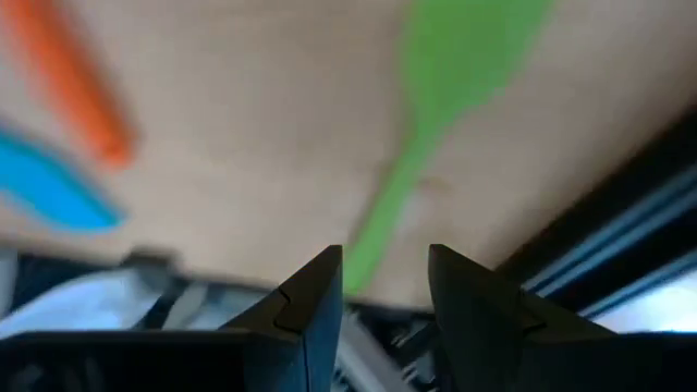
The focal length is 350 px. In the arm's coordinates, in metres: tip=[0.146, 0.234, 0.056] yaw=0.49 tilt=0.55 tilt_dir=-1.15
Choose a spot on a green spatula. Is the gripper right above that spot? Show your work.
Green spatula: pixel (441, 109)
Where the gripper would land: (383, 135)
Error right in the image ≈ 0.021 m
Error up in the image ≈ 0.014 m
Image right, in the arm's axes = (cos(yaw), sin(yaw)) = (cos(0.49), sin(0.49)) = (0.882, 0.471)
Image up, in the arm's axes = (-sin(yaw), cos(yaw)) = (-0.471, 0.882)
Move = error right × image right + error up × image up = 0.021 × (0.882, 0.471) + 0.014 × (-0.471, 0.882) = (0.012, 0.022) m
Goal = tip + move = (0.146, 0.234) + (0.012, 0.022) = (0.158, 0.256) m
Distance to move = √(0.012² + 0.022²) = 0.025 m
Lined up (within 0.02 m)? 0.025 ≥ 0.02, so no
